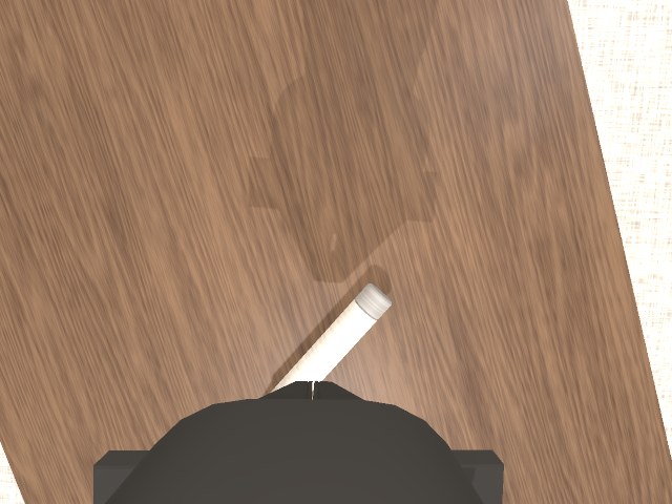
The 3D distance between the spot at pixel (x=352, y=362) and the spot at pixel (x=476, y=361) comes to 3 inches.
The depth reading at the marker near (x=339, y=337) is 7 inches.
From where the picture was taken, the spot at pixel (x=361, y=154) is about 7 inches away.
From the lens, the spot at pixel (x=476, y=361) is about 7 inches away.
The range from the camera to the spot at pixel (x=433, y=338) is 7 inches.
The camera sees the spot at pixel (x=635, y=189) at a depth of 7 inches.
